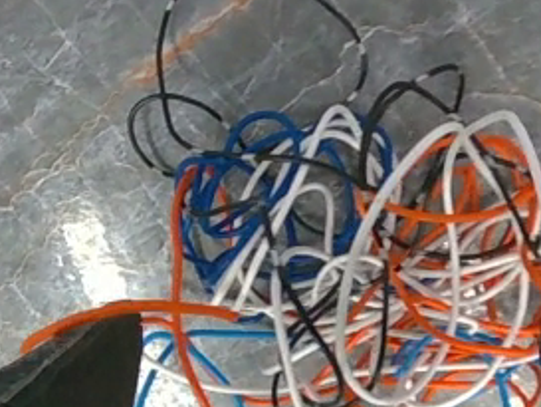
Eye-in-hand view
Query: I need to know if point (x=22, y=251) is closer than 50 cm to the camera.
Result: yes
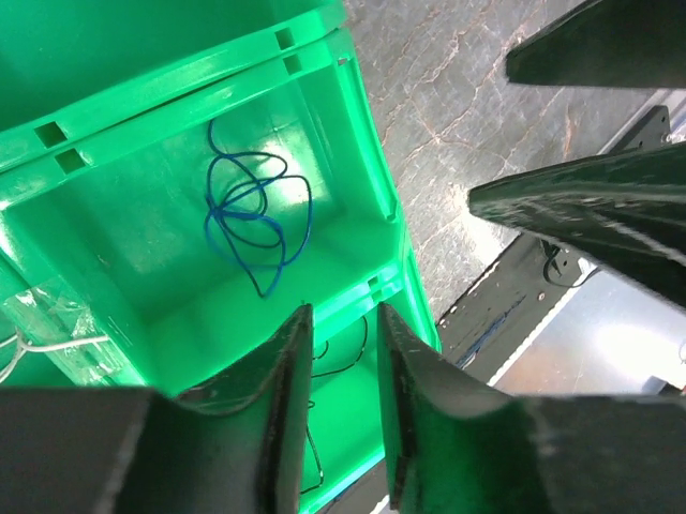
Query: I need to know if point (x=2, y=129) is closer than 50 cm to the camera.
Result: yes
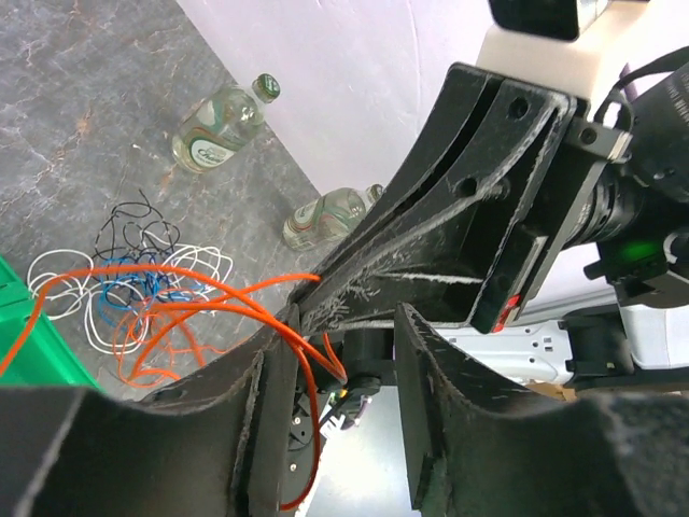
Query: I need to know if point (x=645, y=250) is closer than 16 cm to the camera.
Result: no
